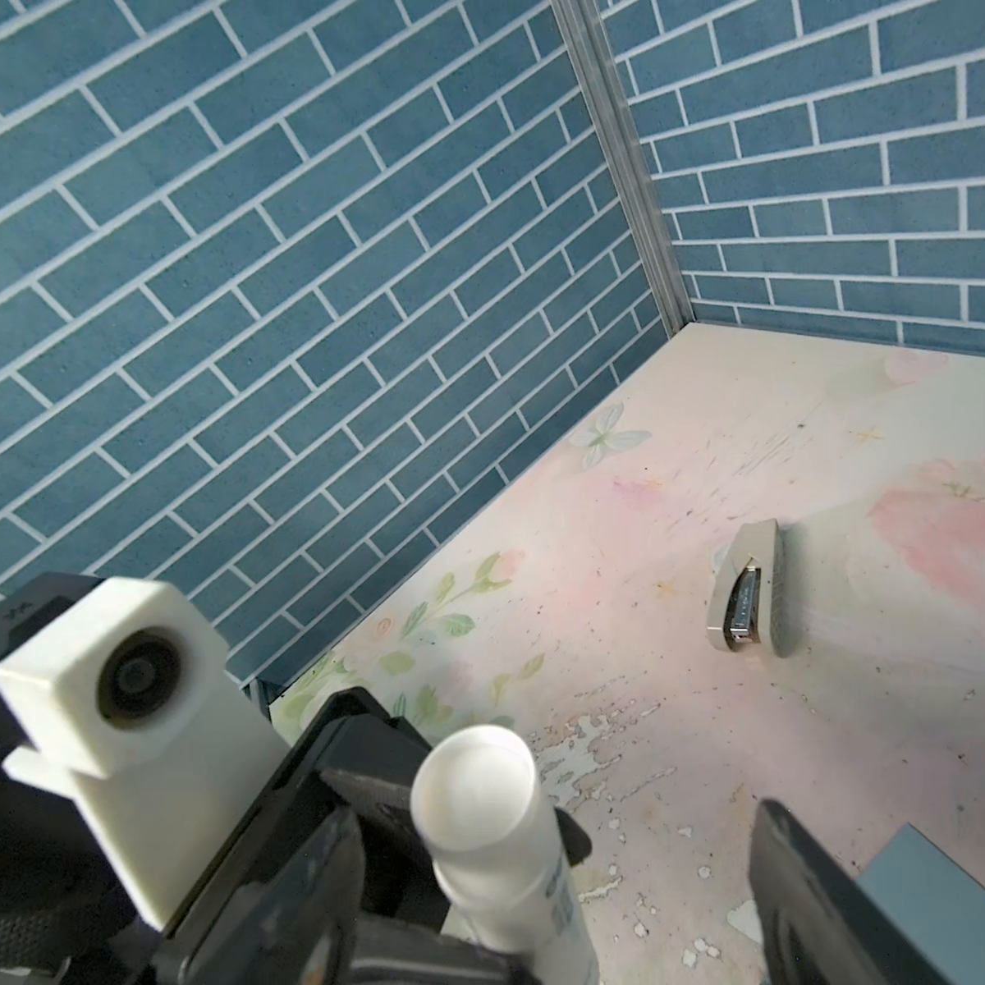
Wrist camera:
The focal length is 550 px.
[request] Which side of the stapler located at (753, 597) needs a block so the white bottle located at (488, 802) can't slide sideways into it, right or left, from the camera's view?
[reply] left
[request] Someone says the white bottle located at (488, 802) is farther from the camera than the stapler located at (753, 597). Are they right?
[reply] no
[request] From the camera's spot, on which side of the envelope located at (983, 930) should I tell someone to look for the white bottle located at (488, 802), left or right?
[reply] left
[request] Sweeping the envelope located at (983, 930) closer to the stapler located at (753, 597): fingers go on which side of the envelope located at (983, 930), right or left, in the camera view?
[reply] right
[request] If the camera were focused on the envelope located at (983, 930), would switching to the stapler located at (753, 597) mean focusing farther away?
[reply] yes
